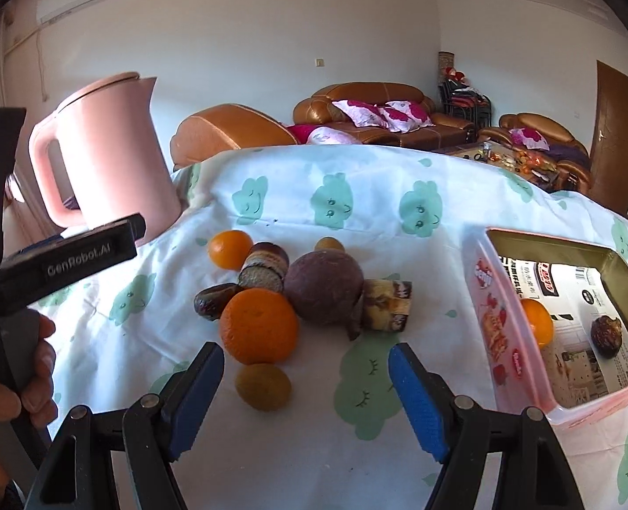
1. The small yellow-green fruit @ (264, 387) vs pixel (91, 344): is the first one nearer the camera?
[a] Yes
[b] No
a
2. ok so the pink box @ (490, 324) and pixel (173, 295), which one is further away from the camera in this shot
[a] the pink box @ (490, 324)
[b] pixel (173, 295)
b
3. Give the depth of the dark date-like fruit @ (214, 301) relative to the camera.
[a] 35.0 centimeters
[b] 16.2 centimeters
b
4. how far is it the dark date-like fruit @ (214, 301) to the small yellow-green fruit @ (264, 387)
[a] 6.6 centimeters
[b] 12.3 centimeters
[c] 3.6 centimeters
a
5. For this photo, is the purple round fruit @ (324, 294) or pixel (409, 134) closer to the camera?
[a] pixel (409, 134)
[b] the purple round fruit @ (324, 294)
b
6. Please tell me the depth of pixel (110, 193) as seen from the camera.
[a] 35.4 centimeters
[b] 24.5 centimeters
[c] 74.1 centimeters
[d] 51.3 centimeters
b
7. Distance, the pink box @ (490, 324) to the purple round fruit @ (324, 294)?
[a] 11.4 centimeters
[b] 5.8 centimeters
a
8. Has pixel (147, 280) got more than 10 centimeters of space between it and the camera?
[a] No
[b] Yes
b
